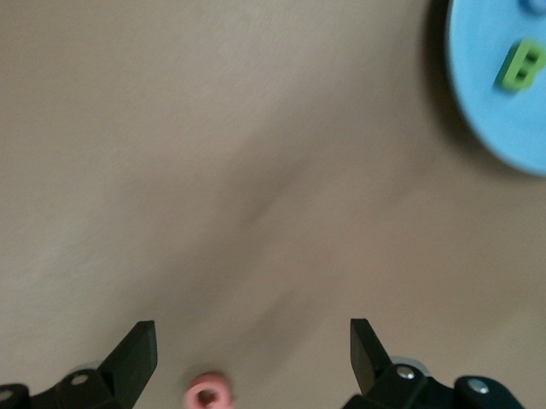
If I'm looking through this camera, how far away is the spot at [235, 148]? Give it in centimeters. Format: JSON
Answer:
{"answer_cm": 22.2}
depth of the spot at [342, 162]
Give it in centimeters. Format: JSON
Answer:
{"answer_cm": 23.4}
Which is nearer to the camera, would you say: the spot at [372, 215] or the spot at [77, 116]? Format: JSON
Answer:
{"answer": "spot at [77, 116]"}
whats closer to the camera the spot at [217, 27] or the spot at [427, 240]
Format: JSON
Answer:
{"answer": "spot at [217, 27]"}
